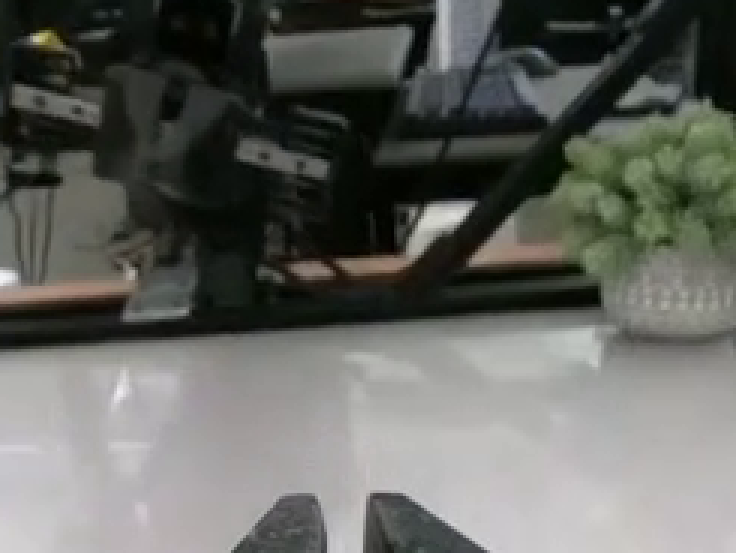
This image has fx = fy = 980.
pixel <416, 190>/pixel <280, 401> farther from lens ... Pixel <416, 190>.
less depth (pixel <178, 34> vs pixel <551, 332>) ... Pixel <178, 34>.
camera range to pixel <31, 527> ... 47 centimeters.
